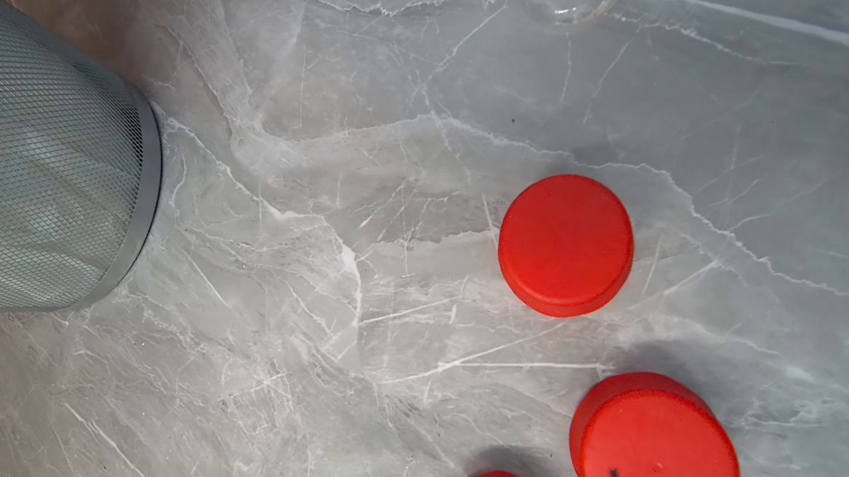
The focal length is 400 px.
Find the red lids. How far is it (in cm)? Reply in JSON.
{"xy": [565, 244], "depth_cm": 20.7}
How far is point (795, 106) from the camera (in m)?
0.204
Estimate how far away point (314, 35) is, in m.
0.310
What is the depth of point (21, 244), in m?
0.277
